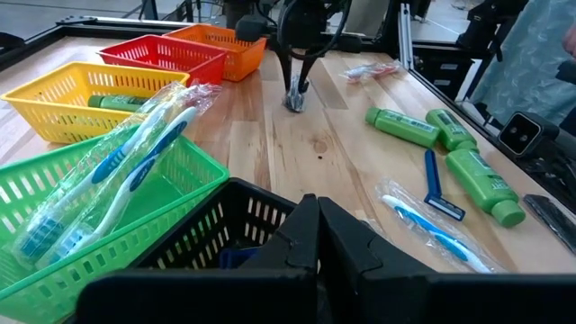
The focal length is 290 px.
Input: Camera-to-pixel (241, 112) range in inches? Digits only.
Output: 16.9
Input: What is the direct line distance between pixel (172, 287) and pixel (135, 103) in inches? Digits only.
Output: 15.4
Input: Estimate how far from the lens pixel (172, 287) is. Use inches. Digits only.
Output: 1.3
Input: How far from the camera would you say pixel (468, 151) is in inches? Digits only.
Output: 13.5
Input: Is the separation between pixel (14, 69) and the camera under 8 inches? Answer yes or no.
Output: No
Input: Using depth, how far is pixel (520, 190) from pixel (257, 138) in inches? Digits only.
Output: 12.6
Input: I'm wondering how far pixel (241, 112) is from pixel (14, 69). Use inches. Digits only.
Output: 15.7
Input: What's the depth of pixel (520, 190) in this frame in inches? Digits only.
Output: 13.2
